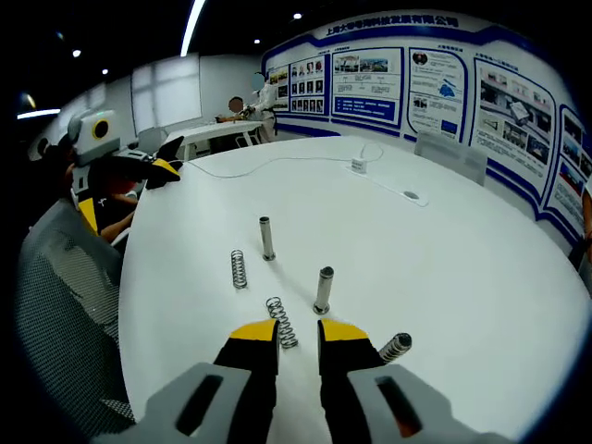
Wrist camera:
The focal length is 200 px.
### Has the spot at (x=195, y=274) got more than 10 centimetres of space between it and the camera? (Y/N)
Y.

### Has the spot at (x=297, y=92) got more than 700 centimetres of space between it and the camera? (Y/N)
N.

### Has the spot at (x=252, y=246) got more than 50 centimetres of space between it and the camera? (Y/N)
N.

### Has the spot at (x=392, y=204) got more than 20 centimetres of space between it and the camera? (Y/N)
Y.

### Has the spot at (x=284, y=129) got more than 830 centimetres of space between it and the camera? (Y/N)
N.

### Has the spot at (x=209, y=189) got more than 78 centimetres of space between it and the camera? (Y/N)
N.

